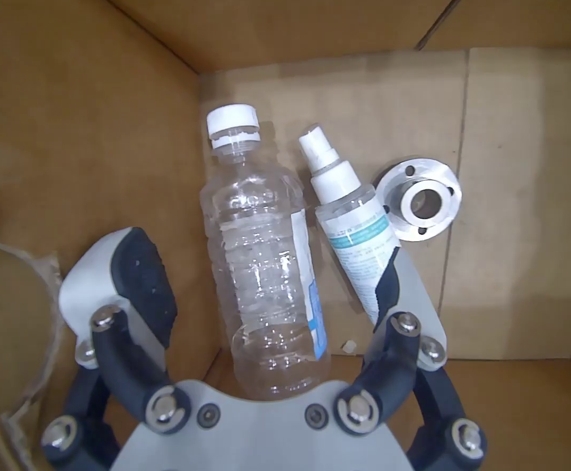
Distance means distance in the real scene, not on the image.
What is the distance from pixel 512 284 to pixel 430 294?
6.0 centimetres

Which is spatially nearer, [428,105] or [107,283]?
[107,283]

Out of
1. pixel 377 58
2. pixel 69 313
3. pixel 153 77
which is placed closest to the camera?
pixel 69 313

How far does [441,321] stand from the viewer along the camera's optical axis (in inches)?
7.99

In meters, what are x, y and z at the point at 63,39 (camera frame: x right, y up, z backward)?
(-0.087, 0.077, -0.086)

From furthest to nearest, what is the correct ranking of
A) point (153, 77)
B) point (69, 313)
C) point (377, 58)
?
point (377, 58), point (153, 77), point (69, 313)

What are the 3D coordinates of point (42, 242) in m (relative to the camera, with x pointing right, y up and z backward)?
(-0.087, -0.002, -0.081)

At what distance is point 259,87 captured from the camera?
0.18 m

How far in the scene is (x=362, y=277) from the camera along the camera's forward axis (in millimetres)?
166

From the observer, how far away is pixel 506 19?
0.14m

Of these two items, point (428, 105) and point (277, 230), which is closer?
point (277, 230)

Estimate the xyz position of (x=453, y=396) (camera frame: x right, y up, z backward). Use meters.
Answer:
(0.050, -0.048, -0.075)

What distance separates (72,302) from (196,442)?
6.5 cm

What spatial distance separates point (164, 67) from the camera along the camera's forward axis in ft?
0.48

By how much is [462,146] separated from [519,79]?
0.06 meters

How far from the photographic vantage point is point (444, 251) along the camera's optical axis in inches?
7.57

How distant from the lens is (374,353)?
0.270 feet

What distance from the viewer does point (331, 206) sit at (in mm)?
160

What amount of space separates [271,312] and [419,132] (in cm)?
15.4

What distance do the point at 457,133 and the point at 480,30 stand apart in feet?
0.20

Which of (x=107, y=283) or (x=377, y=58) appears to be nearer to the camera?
(x=107, y=283)

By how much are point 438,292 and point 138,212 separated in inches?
8.45

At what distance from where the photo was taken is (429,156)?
18.0cm
